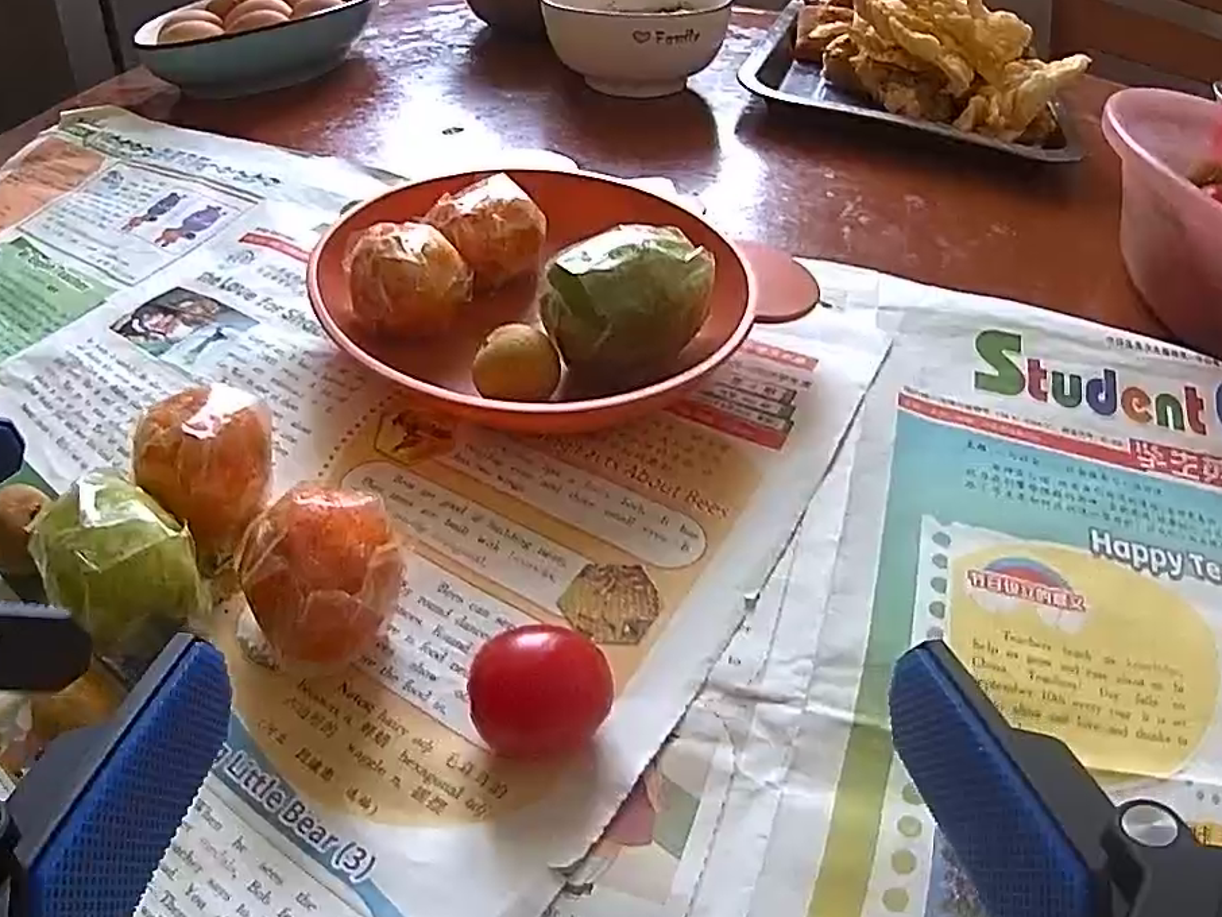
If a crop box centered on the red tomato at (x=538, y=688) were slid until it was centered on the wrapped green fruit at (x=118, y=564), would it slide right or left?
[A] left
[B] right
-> A
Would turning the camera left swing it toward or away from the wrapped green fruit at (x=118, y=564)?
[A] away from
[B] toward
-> B
